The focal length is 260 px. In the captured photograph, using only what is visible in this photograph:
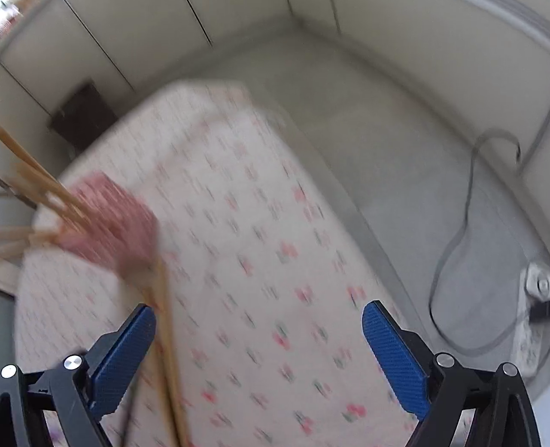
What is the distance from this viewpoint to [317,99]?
712 millimetres

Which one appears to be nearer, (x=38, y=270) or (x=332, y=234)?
(x=332, y=234)

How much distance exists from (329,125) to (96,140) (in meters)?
0.845

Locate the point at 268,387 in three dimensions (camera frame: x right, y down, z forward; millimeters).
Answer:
(-4, 133, 186)

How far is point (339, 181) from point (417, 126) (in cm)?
28.1

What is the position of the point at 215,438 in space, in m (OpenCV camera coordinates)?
(-0.049, 0.187, 0.171)

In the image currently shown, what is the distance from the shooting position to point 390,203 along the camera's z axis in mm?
512

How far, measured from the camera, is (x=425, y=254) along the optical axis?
0.445 meters

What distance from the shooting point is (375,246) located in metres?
0.482

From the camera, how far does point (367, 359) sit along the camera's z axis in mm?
177

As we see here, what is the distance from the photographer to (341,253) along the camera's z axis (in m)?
0.223

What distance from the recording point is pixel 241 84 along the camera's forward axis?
2.791 feet

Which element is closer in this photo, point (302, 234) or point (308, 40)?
point (302, 234)

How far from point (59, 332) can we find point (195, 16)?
3.806ft

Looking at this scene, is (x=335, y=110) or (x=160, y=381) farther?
(x=335, y=110)

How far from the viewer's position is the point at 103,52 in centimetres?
75.2

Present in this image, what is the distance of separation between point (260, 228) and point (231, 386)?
0.149 m

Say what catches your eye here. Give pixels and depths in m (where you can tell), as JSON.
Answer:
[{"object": "power strip", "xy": [539, 289]}, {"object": "wooden chopsticks", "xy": [168, 337], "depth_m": 0.226}, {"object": "holder", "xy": [114, 229], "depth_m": 0.230}]
